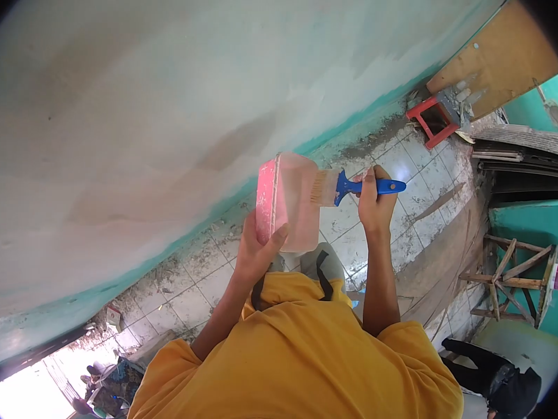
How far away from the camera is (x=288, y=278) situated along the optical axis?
0.547m

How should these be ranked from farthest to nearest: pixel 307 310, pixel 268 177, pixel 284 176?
pixel 284 176
pixel 268 177
pixel 307 310

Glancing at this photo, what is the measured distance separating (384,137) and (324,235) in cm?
84.7

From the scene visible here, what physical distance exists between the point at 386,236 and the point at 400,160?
130.3cm

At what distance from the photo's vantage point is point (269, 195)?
39.0 cm

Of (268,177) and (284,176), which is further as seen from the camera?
(284,176)

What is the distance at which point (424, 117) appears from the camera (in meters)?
1.395

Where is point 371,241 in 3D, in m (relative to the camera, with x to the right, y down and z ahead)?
(0.162, 0.054, 0.346)

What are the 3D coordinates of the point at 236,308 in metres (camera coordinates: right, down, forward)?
(-0.073, 0.171, 0.338)

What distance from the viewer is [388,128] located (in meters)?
1.371

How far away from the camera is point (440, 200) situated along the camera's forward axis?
134.8cm

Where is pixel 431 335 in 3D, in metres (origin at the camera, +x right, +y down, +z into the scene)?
(1.398, 1.110, 1.318)

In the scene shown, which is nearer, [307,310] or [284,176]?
[307,310]

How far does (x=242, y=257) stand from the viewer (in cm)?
35.7

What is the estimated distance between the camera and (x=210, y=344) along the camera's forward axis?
12.50 inches

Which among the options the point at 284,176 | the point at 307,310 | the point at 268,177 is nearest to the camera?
the point at 307,310

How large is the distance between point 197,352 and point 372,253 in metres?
0.367

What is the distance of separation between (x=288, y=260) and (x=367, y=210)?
41.36 inches

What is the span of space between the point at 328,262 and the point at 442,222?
52.03 inches

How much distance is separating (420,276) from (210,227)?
61.90 inches

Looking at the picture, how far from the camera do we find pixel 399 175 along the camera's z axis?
1.360 metres

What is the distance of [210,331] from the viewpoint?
0.331 meters
